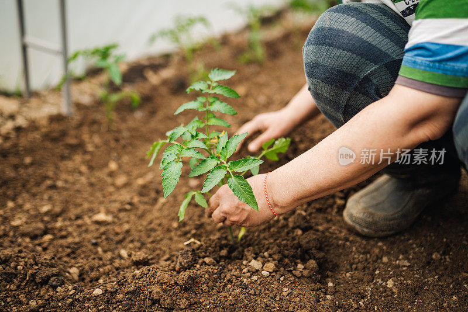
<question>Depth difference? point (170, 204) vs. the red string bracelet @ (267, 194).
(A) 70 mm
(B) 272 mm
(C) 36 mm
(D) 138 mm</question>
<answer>(B) 272 mm</answer>
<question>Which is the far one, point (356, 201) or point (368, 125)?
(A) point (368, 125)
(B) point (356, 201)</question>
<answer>(B) point (356, 201)</answer>
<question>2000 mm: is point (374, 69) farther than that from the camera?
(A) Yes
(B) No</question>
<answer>(B) No</answer>
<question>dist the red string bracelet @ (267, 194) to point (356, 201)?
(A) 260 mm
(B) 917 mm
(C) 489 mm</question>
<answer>(A) 260 mm</answer>
